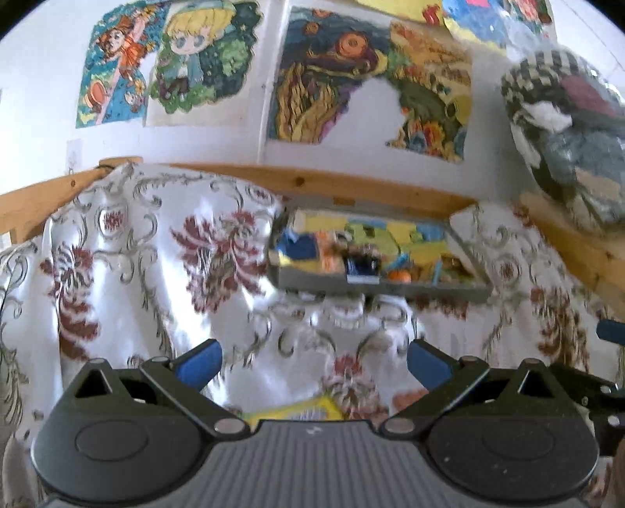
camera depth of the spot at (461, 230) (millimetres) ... 573
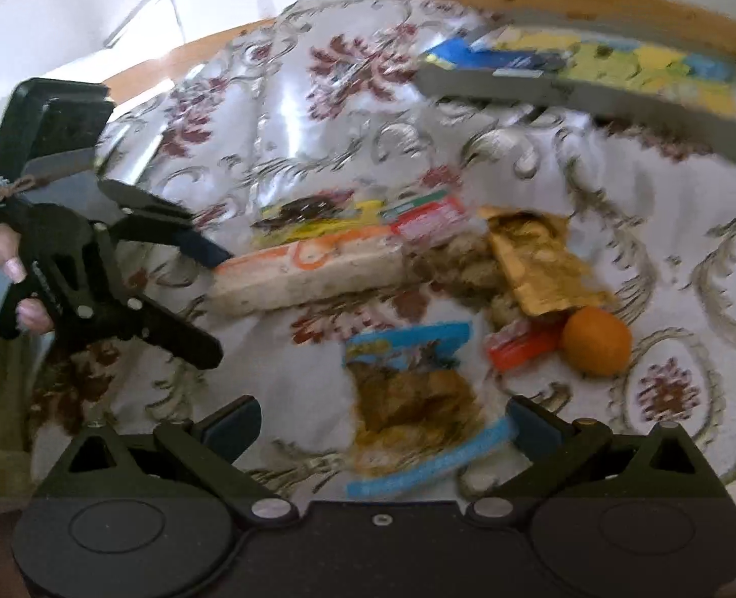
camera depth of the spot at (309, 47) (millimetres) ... 415
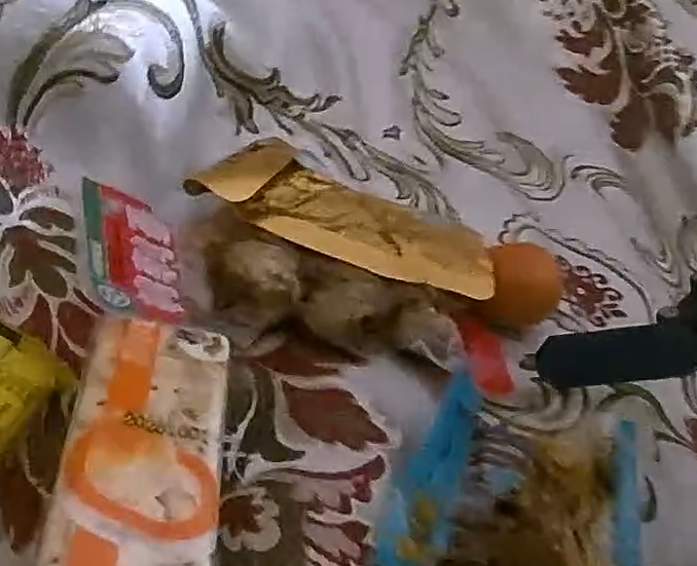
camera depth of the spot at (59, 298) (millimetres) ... 211
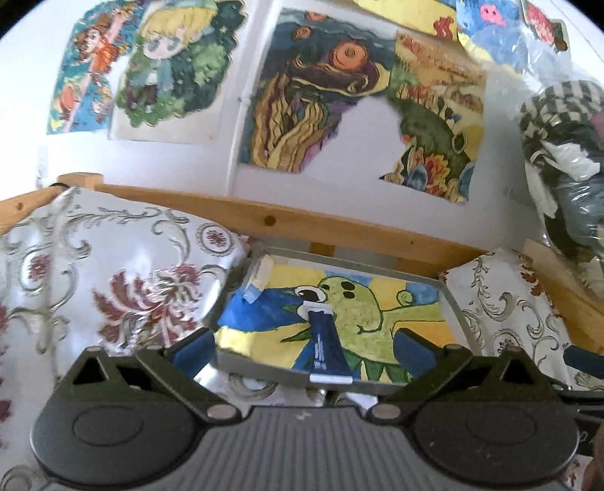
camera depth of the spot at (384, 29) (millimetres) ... 431
